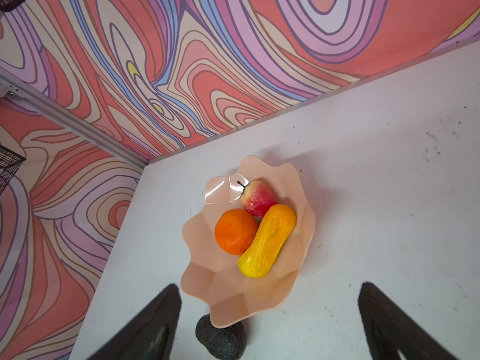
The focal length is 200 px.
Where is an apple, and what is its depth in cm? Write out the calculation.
Pixel: (257, 198)
Opposite edges: (243, 205), (265, 185)
Apparent size = √((265 - 243)² + (205 - 185)²) = 30 px
True size ≈ 5.2 cm
Depth = focal length · true size / apparent size = 200 · 5.2 / 30 = 34.7 cm
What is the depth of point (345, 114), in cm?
40.7
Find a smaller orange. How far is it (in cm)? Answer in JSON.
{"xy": [237, 225], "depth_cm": 33.0}
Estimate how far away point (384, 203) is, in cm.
29.9
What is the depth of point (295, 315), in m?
0.290
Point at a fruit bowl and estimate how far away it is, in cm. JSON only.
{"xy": [237, 295], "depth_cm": 31.3}
